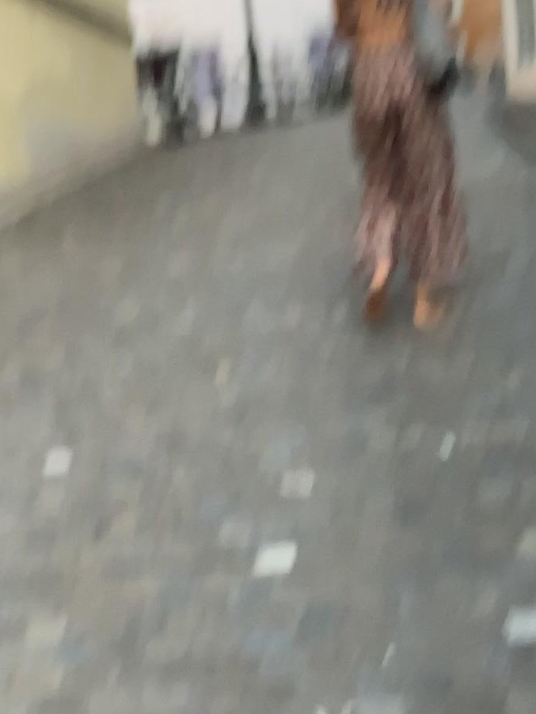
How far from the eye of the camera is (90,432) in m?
3.72

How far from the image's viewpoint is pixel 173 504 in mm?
3373

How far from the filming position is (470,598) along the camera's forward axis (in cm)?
278

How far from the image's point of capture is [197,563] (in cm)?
303

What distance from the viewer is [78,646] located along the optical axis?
2.68 m
